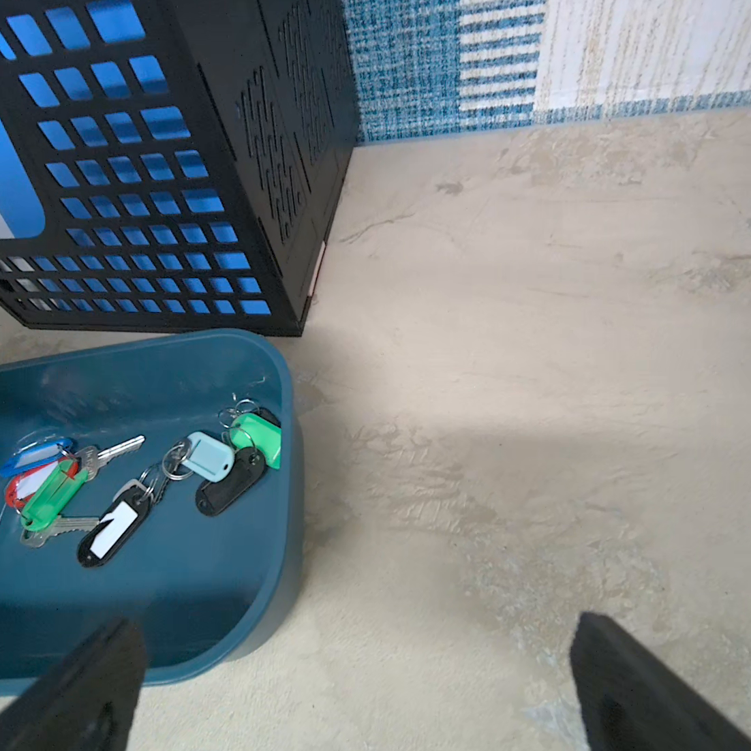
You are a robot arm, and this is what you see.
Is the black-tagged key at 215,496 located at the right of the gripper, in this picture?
No.

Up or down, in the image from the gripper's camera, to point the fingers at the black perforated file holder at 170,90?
Up.

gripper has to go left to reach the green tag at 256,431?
Yes.

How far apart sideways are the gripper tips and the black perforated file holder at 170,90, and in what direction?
8.9 centimeters left.

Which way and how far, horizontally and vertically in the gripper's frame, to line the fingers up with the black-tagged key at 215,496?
8.8 centimeters left and 9.8 centimeters down.

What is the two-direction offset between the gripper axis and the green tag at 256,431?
6.6 centimeters left and 7.1 centimeters down.

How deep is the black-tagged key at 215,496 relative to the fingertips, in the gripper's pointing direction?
16.2 centimeters.

